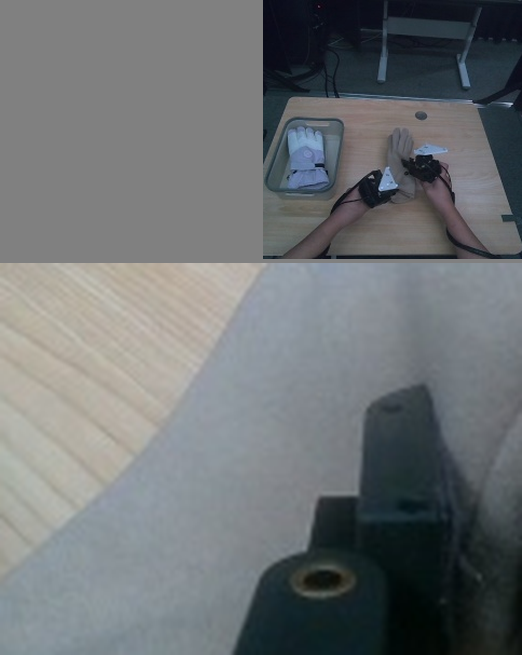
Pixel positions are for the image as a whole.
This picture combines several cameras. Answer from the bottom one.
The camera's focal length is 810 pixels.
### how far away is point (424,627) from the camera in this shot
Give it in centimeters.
7.0 cm

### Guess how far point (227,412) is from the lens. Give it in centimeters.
11.8 cm

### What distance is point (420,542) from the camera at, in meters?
0.068 m

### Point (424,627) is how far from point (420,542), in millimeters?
8 mm

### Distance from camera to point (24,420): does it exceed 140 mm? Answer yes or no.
yes

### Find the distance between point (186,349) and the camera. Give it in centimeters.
20.7 cm

